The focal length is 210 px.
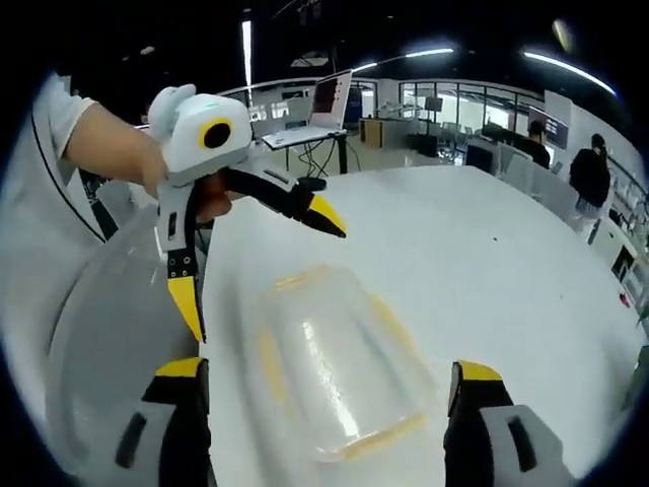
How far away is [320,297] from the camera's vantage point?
0.295 metres

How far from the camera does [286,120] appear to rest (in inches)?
188.88

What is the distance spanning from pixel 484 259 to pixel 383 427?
340 mm

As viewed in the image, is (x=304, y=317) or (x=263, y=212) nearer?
(x=304, y=317)

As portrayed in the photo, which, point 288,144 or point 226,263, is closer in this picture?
point 226,263

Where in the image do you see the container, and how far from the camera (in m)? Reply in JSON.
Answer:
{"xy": [340, 371], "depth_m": 0.211}

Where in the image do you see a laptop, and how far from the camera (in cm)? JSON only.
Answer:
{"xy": [333, 102], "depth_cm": 64.3}

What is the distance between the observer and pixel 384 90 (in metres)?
4.554

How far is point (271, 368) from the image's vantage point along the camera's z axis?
0.711ft

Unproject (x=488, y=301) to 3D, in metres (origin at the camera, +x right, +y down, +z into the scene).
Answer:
(0.249, 0.065, 0.255)

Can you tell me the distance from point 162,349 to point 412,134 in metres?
5.345

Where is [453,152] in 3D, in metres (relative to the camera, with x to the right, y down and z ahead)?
(2.990, -2.499, 3.892)

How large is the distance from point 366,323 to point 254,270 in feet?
0.673

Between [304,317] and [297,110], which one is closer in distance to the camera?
[304,317]

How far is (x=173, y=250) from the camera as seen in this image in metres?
0.133

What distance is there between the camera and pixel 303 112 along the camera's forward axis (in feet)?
15.536

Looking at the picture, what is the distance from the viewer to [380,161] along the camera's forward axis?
3369mm

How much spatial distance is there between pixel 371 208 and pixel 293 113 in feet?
18.945

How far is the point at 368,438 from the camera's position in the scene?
0.489 ft
